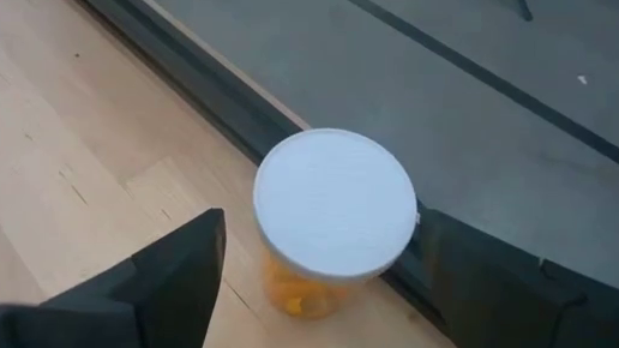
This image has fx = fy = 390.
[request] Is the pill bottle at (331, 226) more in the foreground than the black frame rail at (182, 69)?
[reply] Yes
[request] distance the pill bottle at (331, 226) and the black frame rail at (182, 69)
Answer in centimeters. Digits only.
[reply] 13.5
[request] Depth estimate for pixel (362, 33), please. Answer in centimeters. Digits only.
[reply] 154.2
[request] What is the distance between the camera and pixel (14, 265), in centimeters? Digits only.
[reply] 14.2
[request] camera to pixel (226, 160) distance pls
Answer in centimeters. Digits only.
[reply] 17.6
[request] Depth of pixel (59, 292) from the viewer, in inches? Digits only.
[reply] 5.4
